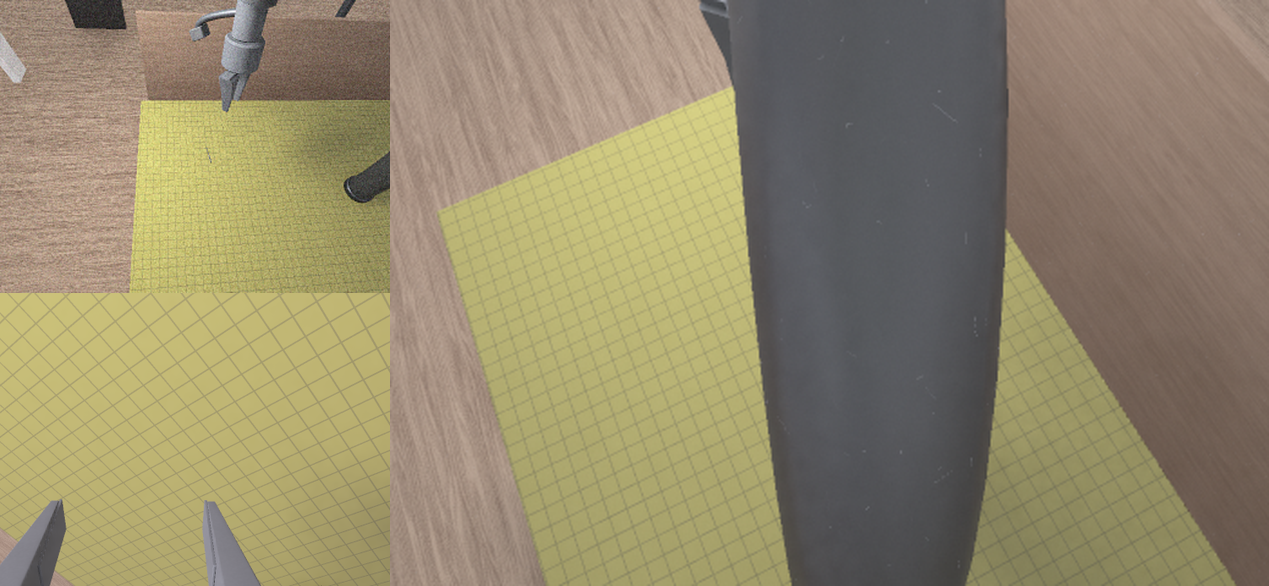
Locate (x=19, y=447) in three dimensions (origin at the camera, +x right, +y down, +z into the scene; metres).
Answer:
(-0.216, 0.010, 0.520)

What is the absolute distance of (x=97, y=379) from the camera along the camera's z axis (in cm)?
44.9

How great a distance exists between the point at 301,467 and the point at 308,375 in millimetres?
113

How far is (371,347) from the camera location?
0.40m

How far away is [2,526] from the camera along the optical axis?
0.62 metres

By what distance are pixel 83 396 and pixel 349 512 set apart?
0.34 meters

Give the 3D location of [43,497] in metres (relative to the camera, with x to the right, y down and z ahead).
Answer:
(-0.204, 0.078, 0.568)

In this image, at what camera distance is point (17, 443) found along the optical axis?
51.6 cm

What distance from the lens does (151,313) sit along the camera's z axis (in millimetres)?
401

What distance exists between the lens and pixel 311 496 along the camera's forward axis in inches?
20.10

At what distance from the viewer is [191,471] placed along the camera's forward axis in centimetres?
51.0

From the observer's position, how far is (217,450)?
19.17 inches

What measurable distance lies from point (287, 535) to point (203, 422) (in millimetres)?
198

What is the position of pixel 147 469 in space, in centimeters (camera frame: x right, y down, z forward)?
(-5.8, 3.6, 51.6)

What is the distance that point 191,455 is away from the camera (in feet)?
1.62
